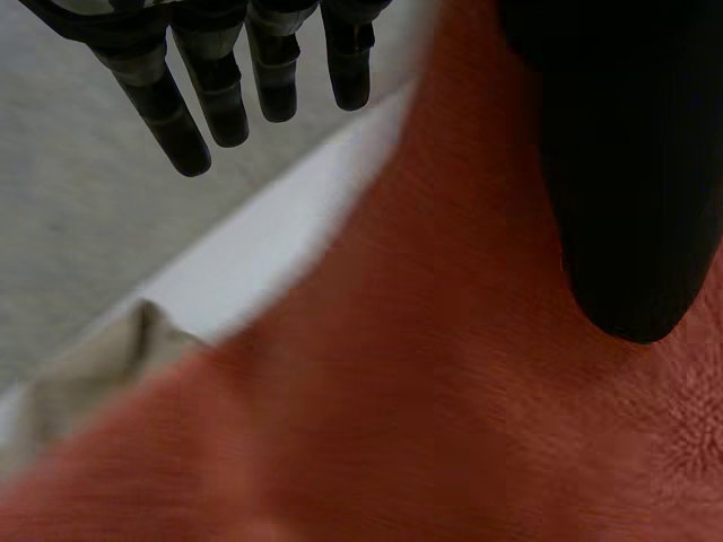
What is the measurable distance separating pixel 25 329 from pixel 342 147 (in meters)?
0.423

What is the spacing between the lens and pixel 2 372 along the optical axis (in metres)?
0.466

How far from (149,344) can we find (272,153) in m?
0.370

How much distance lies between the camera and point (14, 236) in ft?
1.441

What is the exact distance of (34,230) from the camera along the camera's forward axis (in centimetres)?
44.7

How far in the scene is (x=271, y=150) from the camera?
581mm

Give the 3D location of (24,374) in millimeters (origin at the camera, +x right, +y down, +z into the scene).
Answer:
(-367, 108, 476)

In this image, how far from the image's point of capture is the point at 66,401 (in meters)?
0.236

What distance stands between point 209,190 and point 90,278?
0.545ft

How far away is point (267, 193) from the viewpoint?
582 millimetres

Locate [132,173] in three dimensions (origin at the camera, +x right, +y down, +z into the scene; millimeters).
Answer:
(-253, -112, 486)

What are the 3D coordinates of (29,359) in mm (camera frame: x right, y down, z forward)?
(-360, 92, 476)

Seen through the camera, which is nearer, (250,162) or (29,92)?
(29,92)

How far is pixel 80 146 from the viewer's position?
1.476ft

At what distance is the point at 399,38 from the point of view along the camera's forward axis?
64.1 cm

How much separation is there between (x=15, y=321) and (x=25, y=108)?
0.215 meters

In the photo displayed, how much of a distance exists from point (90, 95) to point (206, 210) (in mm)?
167

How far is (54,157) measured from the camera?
1.443 ft

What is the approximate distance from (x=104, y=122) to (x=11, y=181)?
0.339 ft
